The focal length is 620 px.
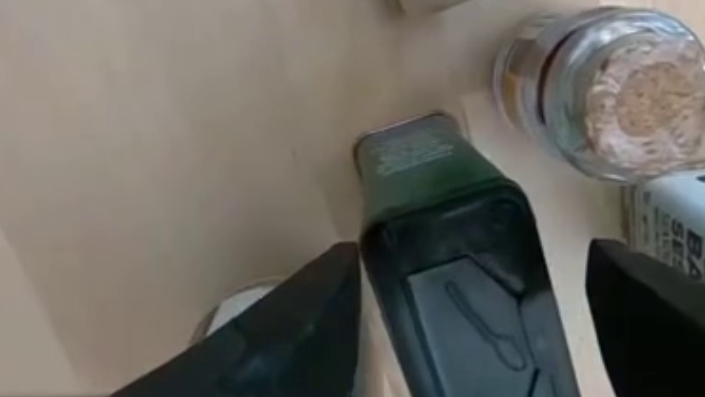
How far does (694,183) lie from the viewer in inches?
6.69

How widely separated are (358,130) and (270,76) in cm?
3.0

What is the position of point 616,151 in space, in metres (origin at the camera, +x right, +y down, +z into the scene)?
(0.056, -0.010, 0.127)

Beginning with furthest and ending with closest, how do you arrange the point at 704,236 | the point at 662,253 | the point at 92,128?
the point at 92,128 > the point at 662,253 > the point at 704,236

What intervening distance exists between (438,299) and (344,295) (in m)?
0.027

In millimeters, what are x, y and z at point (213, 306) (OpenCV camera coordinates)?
(-43, 34, 200)

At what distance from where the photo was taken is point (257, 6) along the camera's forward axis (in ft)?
0.577

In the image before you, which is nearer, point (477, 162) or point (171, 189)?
point (477, 162)

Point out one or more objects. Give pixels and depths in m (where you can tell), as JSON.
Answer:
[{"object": "small glass jar", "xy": [609, 94]}, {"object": "black lid", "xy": [470, 323], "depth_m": 0.111}]

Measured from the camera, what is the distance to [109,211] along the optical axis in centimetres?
19.2

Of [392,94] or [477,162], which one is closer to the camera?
[477,162]

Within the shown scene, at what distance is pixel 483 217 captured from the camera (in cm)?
10.8

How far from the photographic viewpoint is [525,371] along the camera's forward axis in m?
0.114

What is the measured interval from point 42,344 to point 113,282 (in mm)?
31

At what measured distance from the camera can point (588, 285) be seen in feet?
0.349

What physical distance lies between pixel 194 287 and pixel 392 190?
0.329ft

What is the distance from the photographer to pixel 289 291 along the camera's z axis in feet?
0.280

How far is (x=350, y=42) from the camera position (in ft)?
0.586
